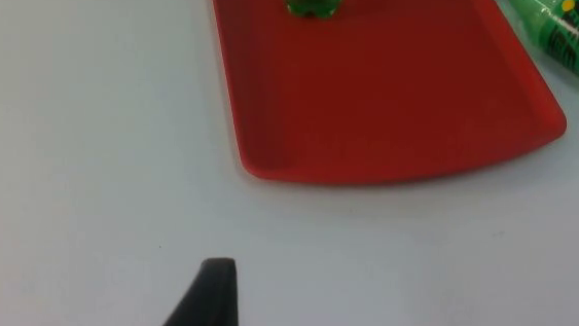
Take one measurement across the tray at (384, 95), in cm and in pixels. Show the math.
True size: about 25.7 cm
Opposite edges: (224, 61), (498, 8)
Size in the image = sqrt((498 - 224)^2 + (61 - 8)^2) = 279 px
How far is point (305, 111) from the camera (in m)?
0.52
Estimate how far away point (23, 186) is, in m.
0.48
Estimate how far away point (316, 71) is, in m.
0.55
